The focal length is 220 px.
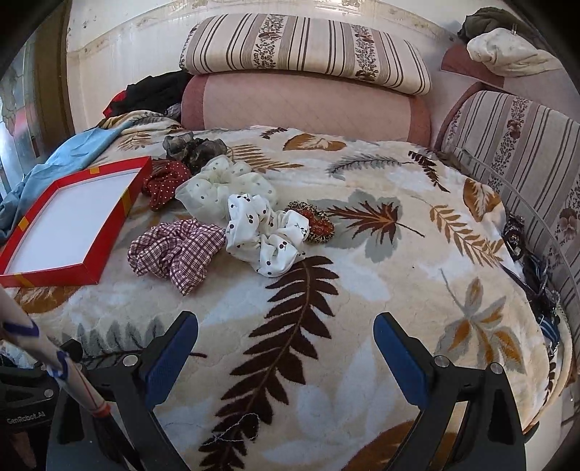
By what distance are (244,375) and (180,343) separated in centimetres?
6.7

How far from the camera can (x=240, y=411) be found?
11.3cm

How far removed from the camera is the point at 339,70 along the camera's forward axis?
0.431 meters

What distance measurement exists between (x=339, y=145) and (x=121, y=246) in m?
0.471

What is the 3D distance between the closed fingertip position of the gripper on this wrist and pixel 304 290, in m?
0.060

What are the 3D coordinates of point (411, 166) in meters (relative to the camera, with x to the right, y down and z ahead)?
(0.283, -0.189, 0.422)

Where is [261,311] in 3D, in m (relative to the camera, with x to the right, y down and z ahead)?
(-0.020, 0.048, 0.170)

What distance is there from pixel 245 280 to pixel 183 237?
69mm

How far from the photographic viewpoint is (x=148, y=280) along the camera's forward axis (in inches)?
6.98

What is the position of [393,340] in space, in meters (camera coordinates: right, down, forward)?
(0.048, 0.041, 0.086)

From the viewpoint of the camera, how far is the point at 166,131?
51.6 cm

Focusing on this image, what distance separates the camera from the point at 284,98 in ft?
1.698

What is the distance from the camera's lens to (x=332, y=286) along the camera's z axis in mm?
191

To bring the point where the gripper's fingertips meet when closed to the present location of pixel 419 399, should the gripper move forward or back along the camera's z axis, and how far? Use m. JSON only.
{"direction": "back", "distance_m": 0.073}

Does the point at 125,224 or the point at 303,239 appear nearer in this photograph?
the point at 303,239

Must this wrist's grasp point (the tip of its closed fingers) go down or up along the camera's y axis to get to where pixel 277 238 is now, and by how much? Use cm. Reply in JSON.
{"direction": "up", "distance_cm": 4.7}

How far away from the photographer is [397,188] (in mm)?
337

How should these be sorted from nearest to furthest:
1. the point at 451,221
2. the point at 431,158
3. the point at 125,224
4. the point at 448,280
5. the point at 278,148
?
the point at 448,280 → the point at 125,224 → the point at 451,221 → the point at 278,148 → the point at 431,158

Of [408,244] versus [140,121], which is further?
[140,121]

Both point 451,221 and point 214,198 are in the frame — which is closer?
point 214,198

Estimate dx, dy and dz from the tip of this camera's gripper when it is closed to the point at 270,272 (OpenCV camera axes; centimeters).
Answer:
(-1.4, -1.8, 5.7)

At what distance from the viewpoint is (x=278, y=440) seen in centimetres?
10.2

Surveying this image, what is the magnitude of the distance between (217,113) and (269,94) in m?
0.163

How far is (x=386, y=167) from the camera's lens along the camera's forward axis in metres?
0.396

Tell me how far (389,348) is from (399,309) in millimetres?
100

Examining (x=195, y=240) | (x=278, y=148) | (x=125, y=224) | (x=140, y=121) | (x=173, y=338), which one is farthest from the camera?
(x=140, y=121)

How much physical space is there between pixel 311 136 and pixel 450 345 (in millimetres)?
505
